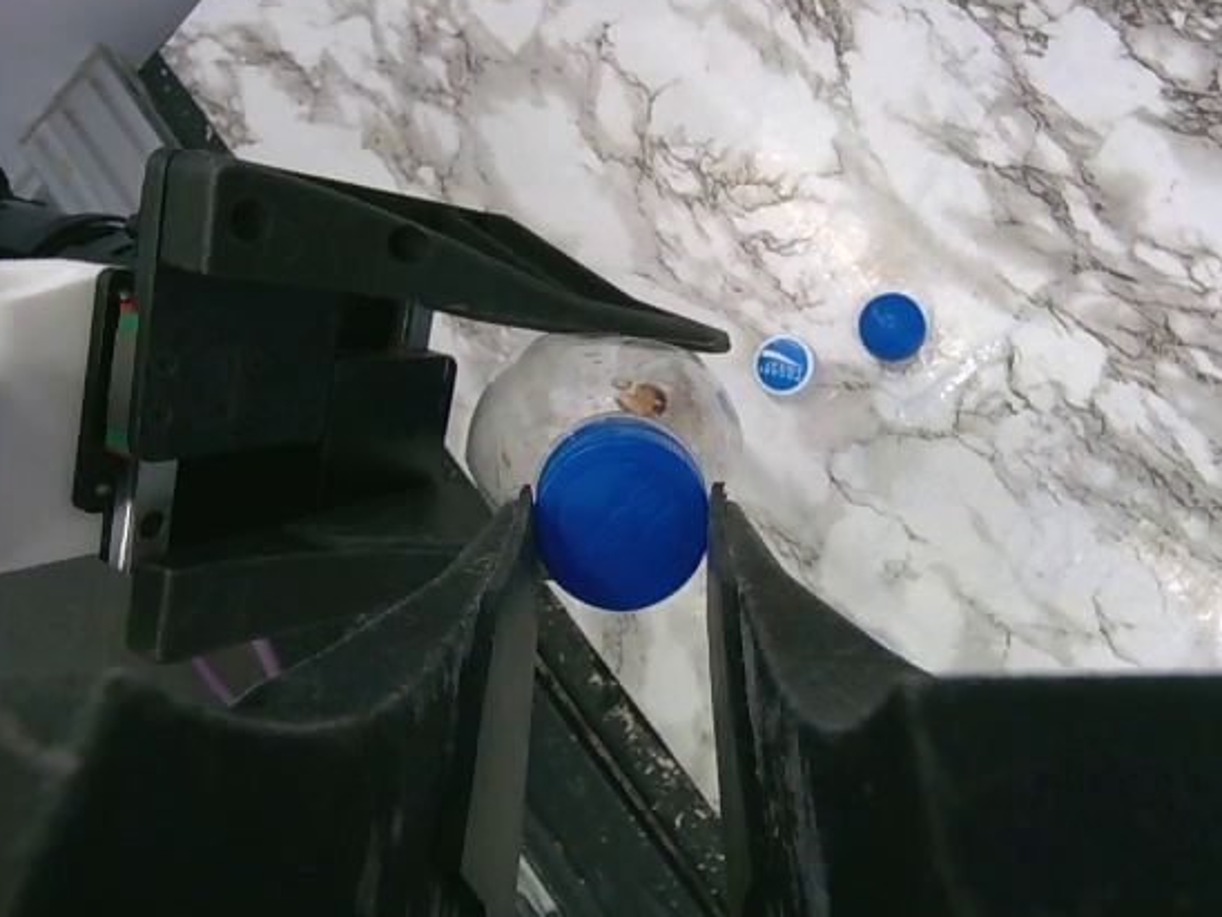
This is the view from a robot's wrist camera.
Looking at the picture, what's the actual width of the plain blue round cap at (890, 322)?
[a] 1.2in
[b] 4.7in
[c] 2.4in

a

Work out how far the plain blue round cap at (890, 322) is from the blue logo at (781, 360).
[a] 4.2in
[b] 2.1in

b

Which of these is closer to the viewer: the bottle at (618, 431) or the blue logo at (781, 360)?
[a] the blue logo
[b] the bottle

b

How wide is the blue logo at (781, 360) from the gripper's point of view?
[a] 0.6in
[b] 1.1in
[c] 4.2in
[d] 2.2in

b

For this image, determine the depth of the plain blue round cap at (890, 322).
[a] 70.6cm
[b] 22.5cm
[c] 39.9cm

c

